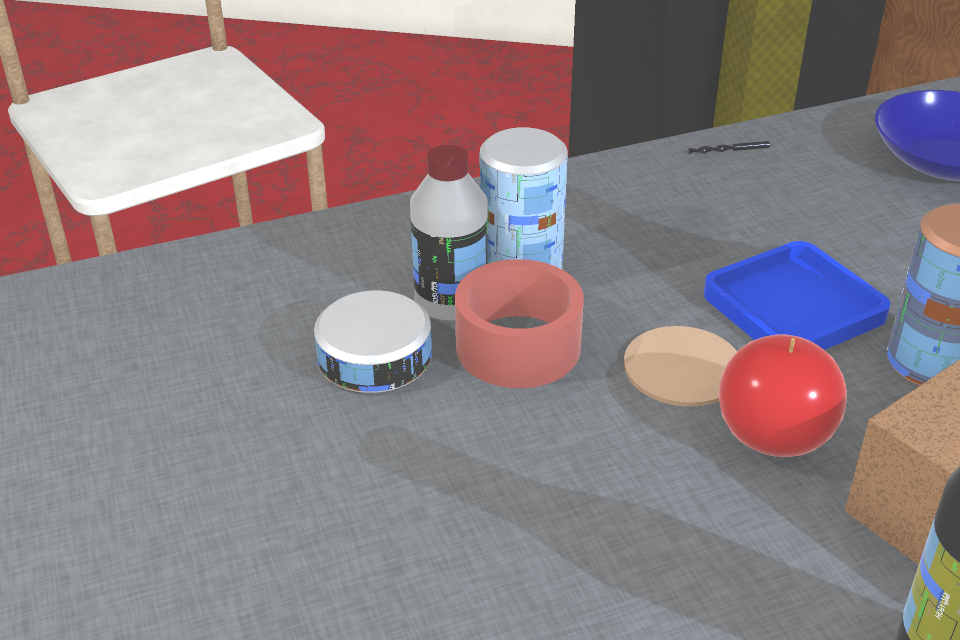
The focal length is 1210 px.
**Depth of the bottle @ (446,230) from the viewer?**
Roughly 88.5 cm.

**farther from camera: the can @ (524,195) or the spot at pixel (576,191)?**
The spot at pixel (576,191).

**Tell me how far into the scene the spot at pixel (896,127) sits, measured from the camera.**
Roughly 114.0 cm.

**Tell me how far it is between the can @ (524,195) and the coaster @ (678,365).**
Roughly 16.9 cm.

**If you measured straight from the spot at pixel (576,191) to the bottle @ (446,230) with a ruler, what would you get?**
Roughly 23.3 cm.

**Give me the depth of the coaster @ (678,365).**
Roughly 88.6 cm.

